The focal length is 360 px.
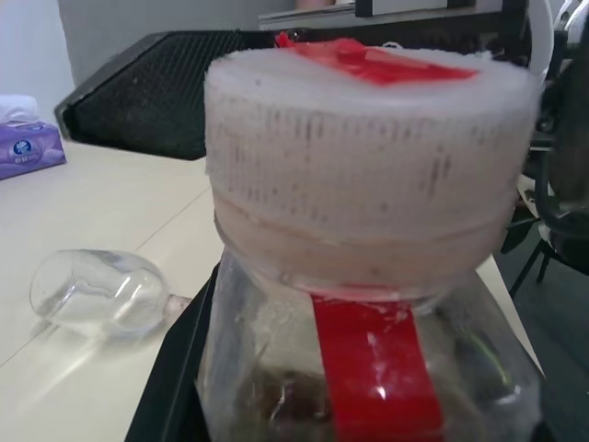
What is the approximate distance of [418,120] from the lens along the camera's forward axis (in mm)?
76

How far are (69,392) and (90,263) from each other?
83mm

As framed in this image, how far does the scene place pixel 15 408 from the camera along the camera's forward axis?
0.710 ft

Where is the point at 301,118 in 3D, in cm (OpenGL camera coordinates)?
(0.2, 2.1, -7.3)

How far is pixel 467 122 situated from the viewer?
8.1 cm

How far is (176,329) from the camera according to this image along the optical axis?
0.07 meters

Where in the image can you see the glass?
[101,295]

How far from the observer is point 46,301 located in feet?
0.79

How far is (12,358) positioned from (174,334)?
0.846 ft

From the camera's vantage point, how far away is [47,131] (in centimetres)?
53.8

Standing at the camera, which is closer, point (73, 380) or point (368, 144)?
point (368, 144)

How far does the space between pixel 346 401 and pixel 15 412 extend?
0.804 feet

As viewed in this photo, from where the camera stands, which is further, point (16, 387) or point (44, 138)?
point (44, 138)

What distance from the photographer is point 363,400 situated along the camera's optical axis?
0.217 feet

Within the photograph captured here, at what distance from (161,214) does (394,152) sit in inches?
15.65

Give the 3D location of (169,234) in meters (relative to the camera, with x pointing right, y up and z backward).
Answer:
(-0.134, -0.013, -0.391)

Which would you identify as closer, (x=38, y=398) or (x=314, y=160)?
(x=314, y=160)

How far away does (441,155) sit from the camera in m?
0.08
